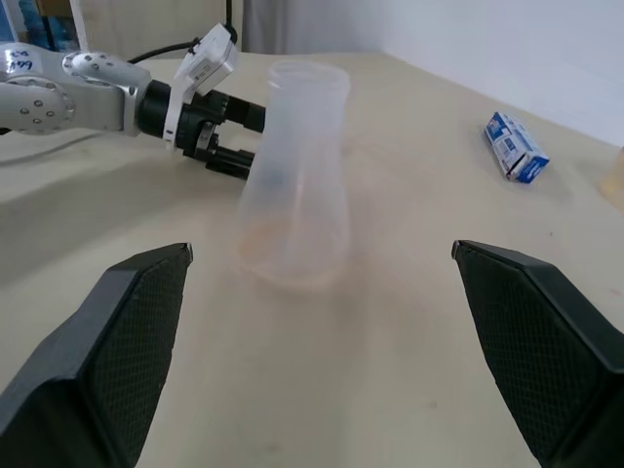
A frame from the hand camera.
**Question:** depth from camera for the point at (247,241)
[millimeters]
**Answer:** 295 mm

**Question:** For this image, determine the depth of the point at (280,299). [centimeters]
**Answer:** 25.0 cm

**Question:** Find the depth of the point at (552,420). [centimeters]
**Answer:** 6.5 cm

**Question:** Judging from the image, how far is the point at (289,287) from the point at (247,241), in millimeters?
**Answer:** 57 mm

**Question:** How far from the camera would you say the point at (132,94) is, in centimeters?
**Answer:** 31.4 cm

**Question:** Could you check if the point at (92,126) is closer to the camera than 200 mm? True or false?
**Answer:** false

